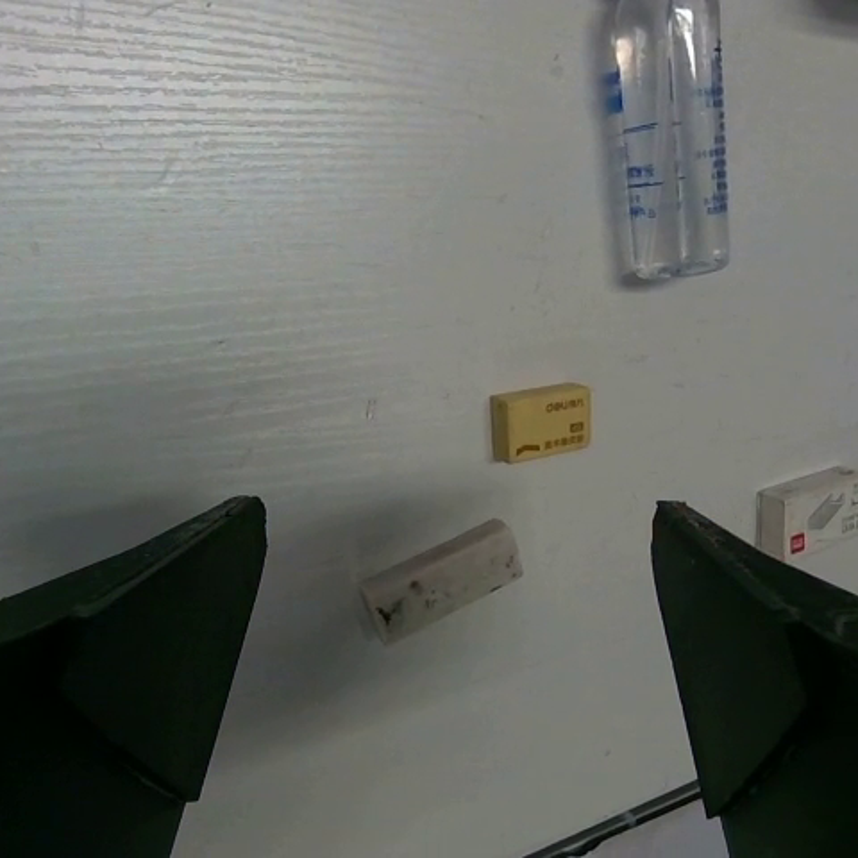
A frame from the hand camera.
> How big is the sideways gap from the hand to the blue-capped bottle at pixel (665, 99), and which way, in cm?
right 6.2 cm
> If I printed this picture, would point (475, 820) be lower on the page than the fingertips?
yes
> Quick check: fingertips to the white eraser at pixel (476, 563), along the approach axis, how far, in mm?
35 mm
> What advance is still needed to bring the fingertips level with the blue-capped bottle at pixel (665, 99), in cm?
13.6 cm
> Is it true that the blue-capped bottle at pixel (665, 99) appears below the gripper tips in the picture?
no
